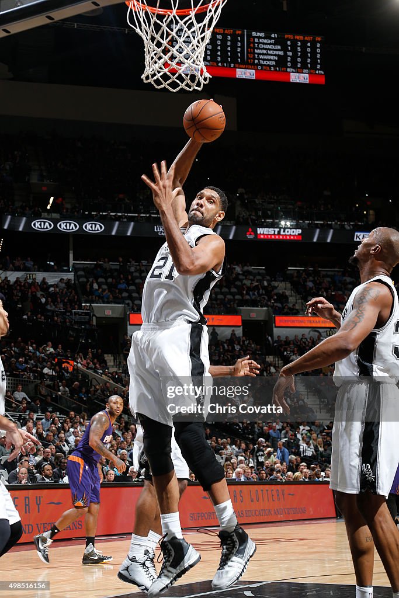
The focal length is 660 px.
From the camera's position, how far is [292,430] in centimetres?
1739

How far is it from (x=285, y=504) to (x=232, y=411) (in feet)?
18.6

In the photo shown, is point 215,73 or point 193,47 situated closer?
point 193,47

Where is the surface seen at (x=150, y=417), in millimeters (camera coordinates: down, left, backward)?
(734, 303, -4094)

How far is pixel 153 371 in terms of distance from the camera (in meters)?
4.15

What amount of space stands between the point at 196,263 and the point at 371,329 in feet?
3.93

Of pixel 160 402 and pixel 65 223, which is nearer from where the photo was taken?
pixel 160 402

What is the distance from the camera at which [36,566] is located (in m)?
7.73

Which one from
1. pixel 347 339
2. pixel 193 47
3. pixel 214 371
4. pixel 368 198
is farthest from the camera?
pixel 368 198

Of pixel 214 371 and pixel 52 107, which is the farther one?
pixel 52 107

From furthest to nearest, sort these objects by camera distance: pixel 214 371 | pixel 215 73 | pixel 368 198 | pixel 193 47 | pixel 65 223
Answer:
pixel 368 198 > pixel 65 223 > pixel 215 73 > pixel 193 47 > pixel 214 371

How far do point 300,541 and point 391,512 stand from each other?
2.53 meters

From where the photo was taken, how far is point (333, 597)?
4.95 m

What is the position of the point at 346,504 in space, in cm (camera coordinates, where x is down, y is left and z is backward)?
(133, -95, -427)

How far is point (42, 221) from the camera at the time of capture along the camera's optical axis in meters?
24.0

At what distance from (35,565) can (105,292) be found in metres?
16.1

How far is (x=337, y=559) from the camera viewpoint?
7.75 m

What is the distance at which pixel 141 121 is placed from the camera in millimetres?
27688

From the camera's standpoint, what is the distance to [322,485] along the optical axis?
47.8 ft

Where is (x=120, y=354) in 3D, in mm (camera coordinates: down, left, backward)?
(1911, 2750, -22938)

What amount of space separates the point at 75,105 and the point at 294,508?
19338 mm

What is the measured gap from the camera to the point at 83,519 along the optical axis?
1120cm

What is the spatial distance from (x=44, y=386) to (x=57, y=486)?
276 inches
